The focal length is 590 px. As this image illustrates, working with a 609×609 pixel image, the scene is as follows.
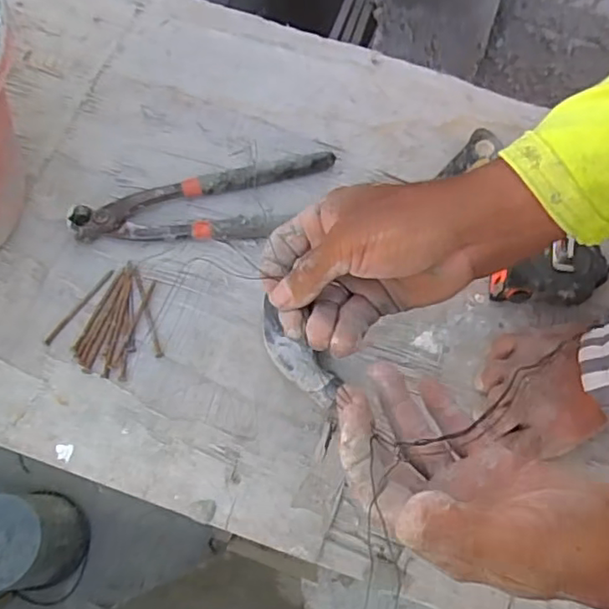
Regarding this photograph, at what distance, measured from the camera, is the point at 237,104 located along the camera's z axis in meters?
0.538

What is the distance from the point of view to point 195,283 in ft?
1.556

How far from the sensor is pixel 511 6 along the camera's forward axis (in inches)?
28.20

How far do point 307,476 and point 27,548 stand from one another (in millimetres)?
1664

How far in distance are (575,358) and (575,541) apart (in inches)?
9.07

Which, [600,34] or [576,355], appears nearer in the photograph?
[576,355]

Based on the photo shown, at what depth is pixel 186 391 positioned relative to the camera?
44.3 cm

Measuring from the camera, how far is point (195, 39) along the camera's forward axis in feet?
1.879

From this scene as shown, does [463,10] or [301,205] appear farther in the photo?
[463,10]

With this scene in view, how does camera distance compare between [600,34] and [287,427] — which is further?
[600,34]

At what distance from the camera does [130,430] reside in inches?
17.05

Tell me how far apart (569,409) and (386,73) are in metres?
0.345

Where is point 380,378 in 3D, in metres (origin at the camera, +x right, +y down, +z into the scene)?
(0.040, 0.040, 0.316)

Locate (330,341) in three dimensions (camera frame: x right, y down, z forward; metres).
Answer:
(0.014, 0.019, 0.309)

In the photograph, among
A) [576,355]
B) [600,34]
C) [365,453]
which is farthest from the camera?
[600,34]

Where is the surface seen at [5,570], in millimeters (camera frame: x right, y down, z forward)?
(-870, 773, 1721)

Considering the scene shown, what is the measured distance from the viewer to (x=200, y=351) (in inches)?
17.84

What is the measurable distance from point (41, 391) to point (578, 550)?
37.1 cm

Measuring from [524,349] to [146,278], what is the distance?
301 mm

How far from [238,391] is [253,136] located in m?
0.230

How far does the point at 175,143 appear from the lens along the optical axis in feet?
1.714

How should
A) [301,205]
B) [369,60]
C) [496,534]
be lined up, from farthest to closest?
[369,60]
[301,205]
[496,534]

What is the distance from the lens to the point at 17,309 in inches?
18.03
